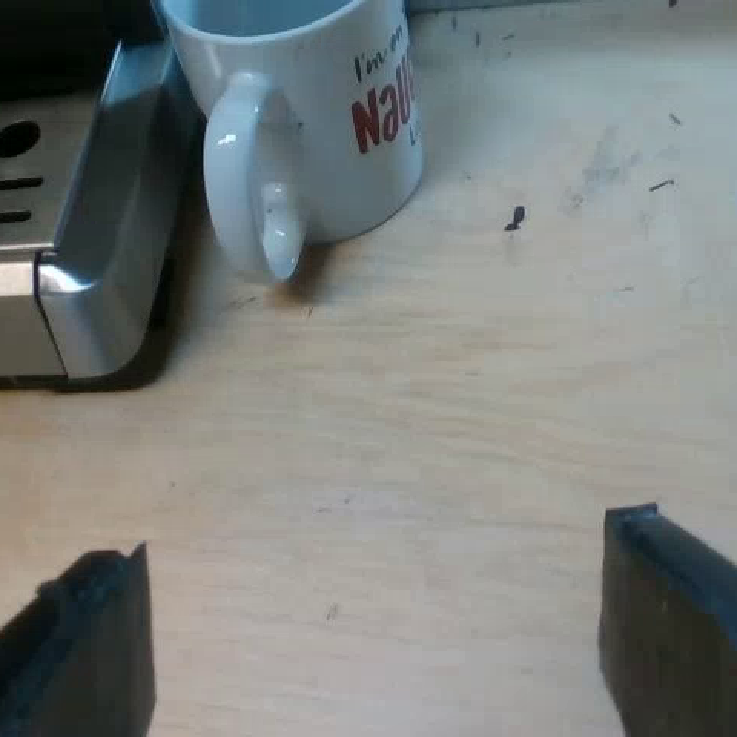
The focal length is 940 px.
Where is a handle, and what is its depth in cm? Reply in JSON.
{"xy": [249, 146], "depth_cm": 29.2}
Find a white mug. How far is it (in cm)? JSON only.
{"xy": [303, 83], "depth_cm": 30.3}
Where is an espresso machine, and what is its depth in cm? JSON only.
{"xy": [20, 131], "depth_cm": 35.0}
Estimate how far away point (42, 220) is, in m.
0.316
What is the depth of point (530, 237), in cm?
35.2
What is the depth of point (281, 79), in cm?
30.0
